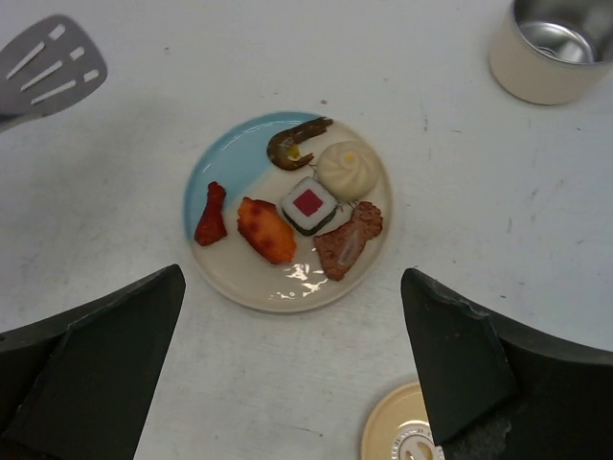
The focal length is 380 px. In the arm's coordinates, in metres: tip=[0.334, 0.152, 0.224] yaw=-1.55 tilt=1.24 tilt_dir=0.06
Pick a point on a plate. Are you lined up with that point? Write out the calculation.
Plate: pixel (297, 287)
Where the gripper would land if lowered vertically: (320, 331)
Error right in the image ≈ -0.021 m
Error up in the image ≈ 0.038 m
Image right, in the arm's axes = (cos(yaw), sin(yaw)) = (cos(-1.55), sin(-1.55)) = (0.021, -1.000)
Image up, in the arm's axes = (-sin(yaw), cos(yaw)) = (1.000, 0.021)
Move = error right * image right + error up * image up = -0.021 * (0.021, -1.000) + 0.038 * (1.000, 0.021) = (0.038, 0.022) m
Target = tip + move = (0.334, 0.152) + (0.038, 0.022) = (0.372, 0.174) m
Distance to move = sqrt(0.038^2 + 0.022^2) = 0.044 m
Lined up (within 0.02 m)? 0.044 >= 0.02, so no
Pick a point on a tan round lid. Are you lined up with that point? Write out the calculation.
Tan round lid: pixel (397, 431)
Where the gripper would land if lowered vertically: (320, 331)
Error right in the image ≈ 0.062 m
Error up in the image ≈ -0.080 m
Image right, in the arm's axes = (cos(yaw), sin(yaw)) = (cos(-1.55), sin(-1.55)) = (0.021, -1.000)
Image up, in the arm's axes = (-sin(yaw), cos(yaw)) = (1.000, 0.021)
Move = error right * image right + error up * image up = 0.062 * (0.021, -1.000) + (-0.080) * (1.000, 0.021) = (-0.079, -0.064) m
Target = tip + move = (0.334, 0.152) + (-0.079, -0.064) = (0.255, 0.088) m
Distance to move = sqrt((-0.079)^2 + (-0.064)^2) = 0.102 m
Lined up (within 0.02 m)? 0.102 >= 0.02, so no
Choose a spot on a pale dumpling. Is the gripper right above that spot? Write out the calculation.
Pale dumpling: pixel (348, 165)
Where the gripper would land if lowered vertically: (320, 331)
Error right in the image ≈ 0.028 m
Error up in the image ≈ 0.140 m
Image right, in the arm's axes = (cos(yaw), sin(yaw)) = (cos(-1.55), sin(-1.55)) = (0.021, -1.000)
Image up, in the arm's axes = (-sin(yaw), cos(yaw)) = (1.000, 0.021)
Move = error right * image right + error up * image up = 0.028 * (0.021, -1.000) + 0.140 * (1.000, 0.021) = (0.141, -0.025) m
Target = tip + move = (0.334, 0.152) + (0.141, -0.025) = (0.475, 0.127) m
Distance to move = sqrt(0.141^2 + (-0.025)^2) = 0.143 m
Lined up (within 0.02 m)? 0.143 >= 0.02, so no
